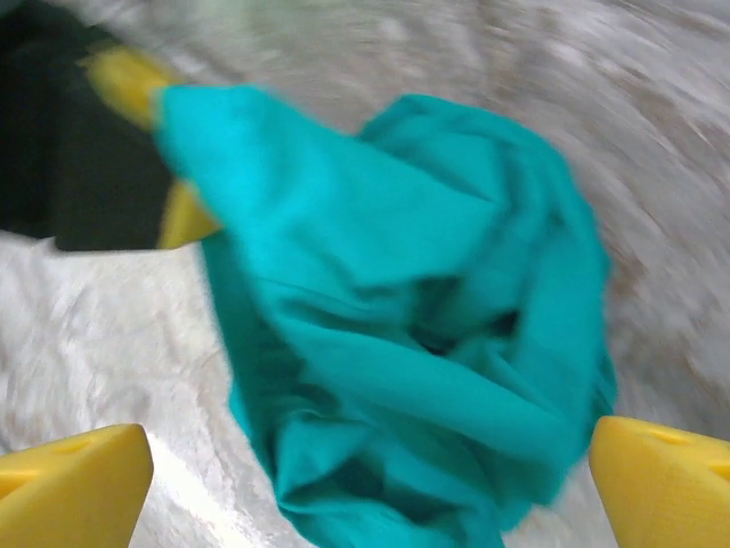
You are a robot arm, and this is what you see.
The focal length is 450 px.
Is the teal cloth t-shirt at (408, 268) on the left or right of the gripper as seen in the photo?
right

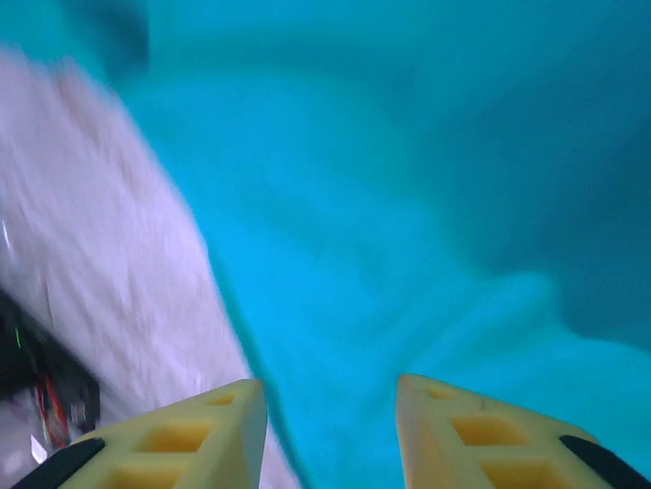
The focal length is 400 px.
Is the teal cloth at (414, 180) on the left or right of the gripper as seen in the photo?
right

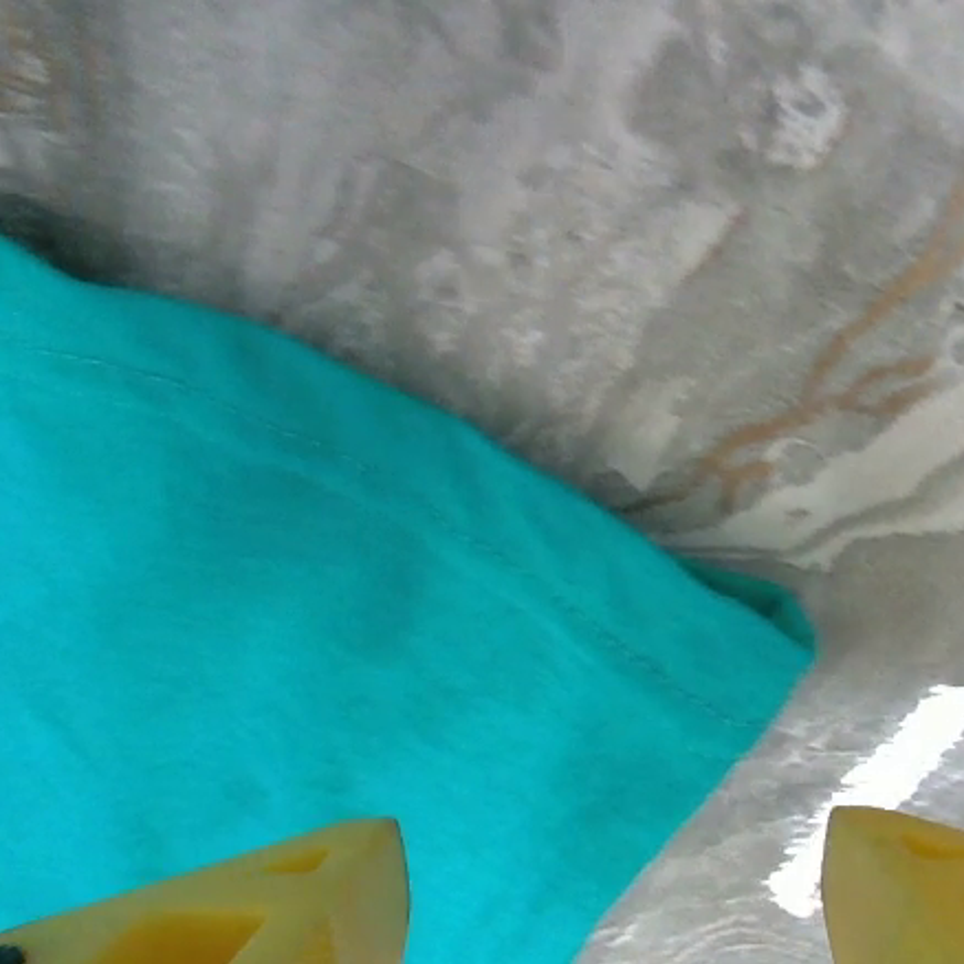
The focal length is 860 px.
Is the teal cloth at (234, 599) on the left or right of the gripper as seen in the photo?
left

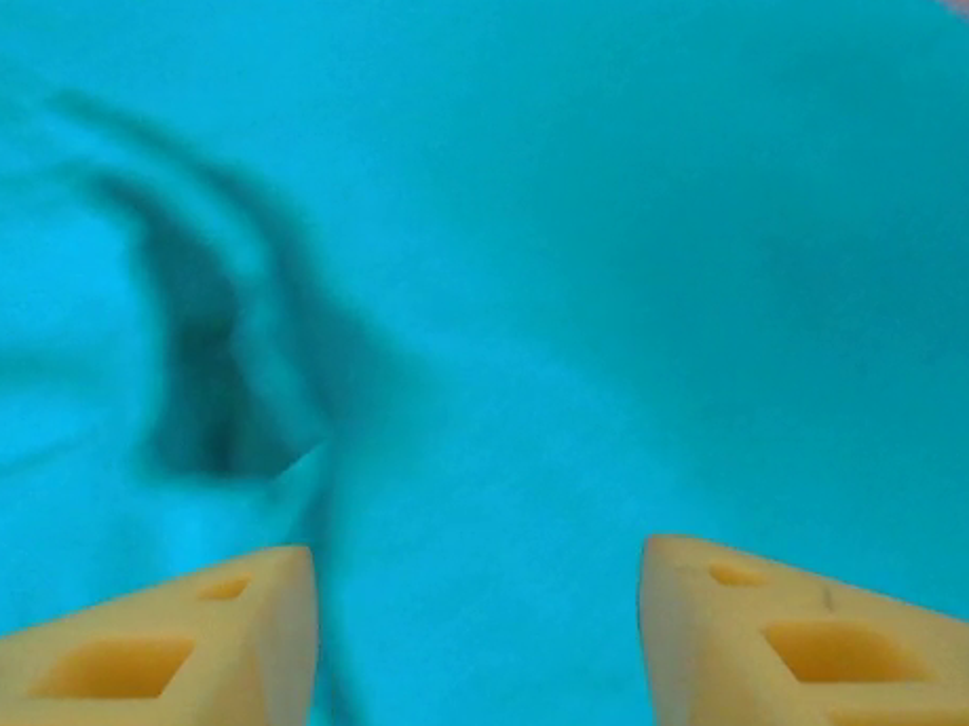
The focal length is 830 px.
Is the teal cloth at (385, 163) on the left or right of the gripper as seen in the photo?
left

